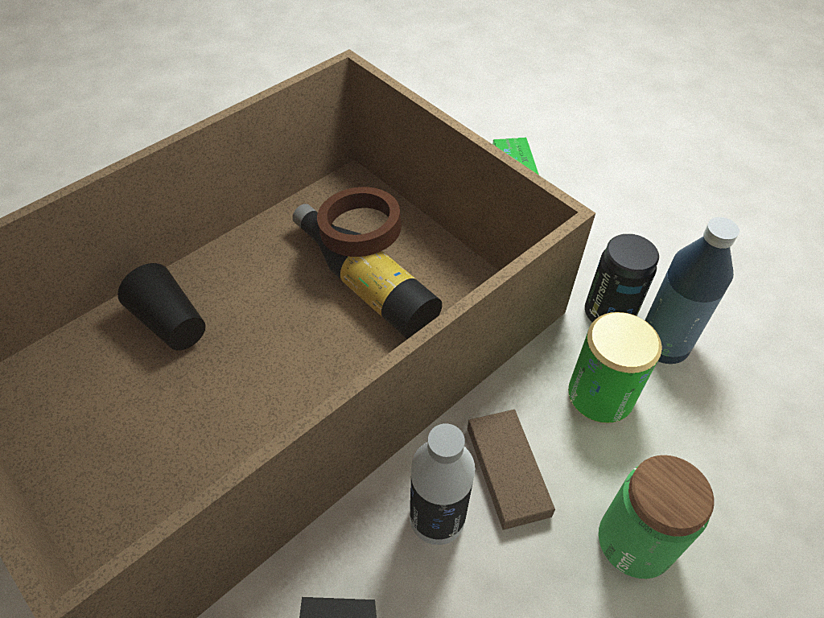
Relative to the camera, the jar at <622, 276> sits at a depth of 774 millimetres.
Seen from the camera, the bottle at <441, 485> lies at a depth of 593 millimetres.
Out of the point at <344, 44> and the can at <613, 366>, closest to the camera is the can at <613, 366>.
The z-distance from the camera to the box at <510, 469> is 716 millimetres.
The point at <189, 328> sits 792 millimetres from the camera.
